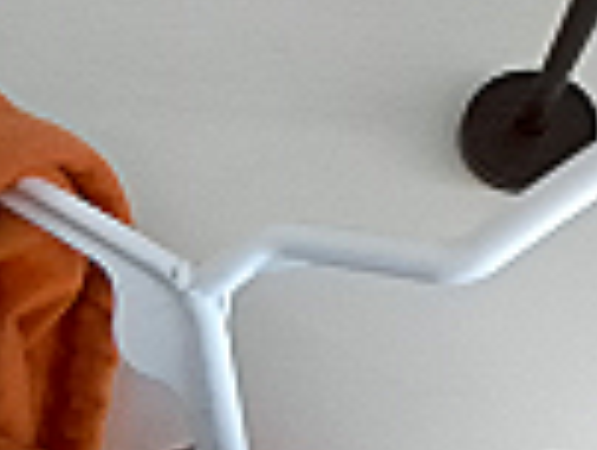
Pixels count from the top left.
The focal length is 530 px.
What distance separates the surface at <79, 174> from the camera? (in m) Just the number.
0.138
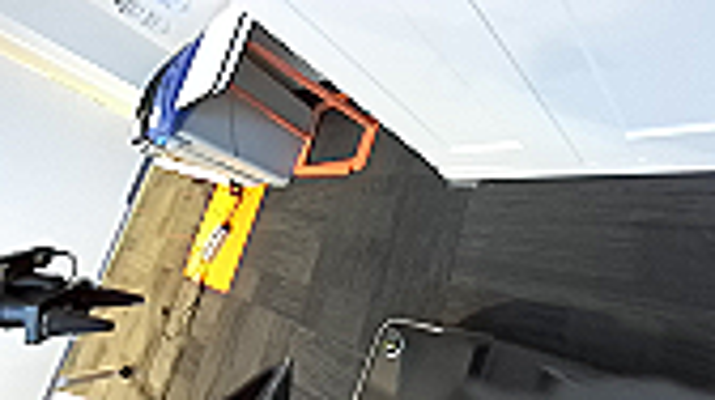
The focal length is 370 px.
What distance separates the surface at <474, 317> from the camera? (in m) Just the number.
1.005
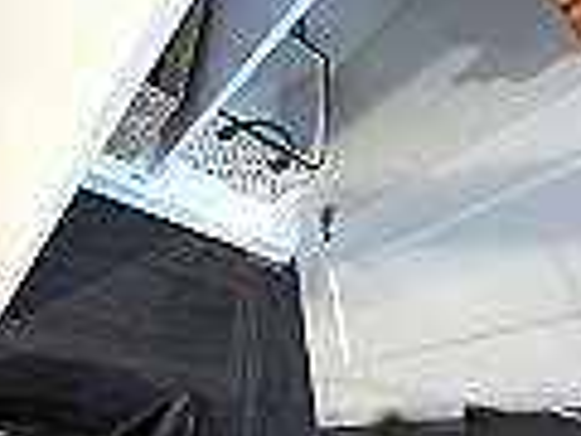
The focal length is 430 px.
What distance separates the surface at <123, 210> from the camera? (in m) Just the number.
0.882
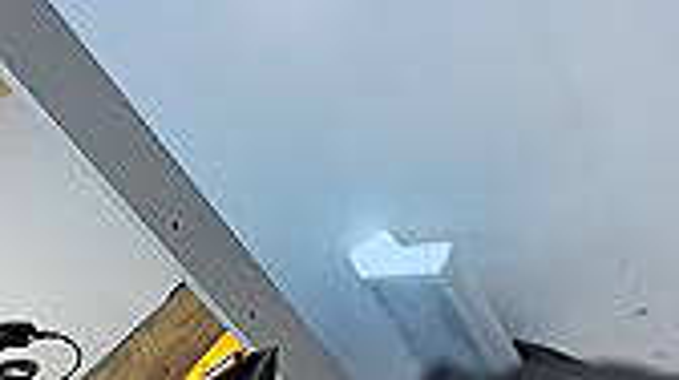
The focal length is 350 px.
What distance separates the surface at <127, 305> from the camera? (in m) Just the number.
1.985
